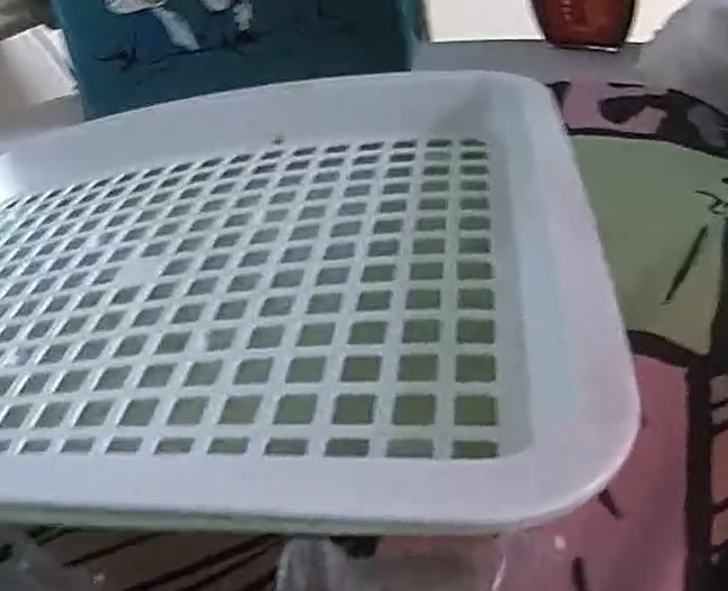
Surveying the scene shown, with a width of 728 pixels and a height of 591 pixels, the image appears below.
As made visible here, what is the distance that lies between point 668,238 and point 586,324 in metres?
0.111

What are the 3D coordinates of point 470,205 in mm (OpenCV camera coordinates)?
(40, -35, 258)

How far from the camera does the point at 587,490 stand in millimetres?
117

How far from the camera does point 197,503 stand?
4.94 inches

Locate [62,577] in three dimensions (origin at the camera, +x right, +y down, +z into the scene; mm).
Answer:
(-70, 62, 137)

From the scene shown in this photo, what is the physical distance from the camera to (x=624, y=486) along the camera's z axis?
15.6cm

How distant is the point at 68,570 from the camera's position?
0.459 ft

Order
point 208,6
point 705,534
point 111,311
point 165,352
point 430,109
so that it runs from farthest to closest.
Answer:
point 208,6 > point 430,109 > point 111,311 > point 165,352 > point 705,534

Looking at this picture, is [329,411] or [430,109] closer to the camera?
[329,411]

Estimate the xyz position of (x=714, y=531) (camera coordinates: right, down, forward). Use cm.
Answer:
(8.3, 5.1, 14.0)

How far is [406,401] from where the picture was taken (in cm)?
17.6

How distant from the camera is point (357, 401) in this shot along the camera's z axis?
0.178m

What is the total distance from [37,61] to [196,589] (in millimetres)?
718

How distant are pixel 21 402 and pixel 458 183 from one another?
183 millimetres

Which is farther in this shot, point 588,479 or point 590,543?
point 590,543

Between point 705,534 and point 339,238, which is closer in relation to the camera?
point 705,534

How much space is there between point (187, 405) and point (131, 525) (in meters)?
0.058

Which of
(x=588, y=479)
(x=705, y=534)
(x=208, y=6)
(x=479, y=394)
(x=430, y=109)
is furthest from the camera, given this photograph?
(x=208, y=6)

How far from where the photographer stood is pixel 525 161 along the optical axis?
9.76 inches

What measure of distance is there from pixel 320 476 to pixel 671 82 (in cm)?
34.6

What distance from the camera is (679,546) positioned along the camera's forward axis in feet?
0.455

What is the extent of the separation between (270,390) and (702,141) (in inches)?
10.10

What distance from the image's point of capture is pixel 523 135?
0.860 ft
